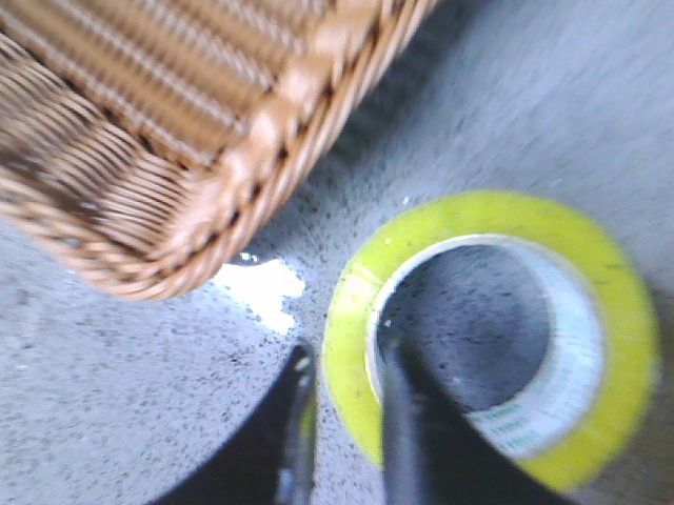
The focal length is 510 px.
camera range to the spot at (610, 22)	0.22 m
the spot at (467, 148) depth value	0.22 m
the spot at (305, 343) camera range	0.23 m
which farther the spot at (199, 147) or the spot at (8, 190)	The spot at (199, 147)
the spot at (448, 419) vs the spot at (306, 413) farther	The spot at (306, 413)
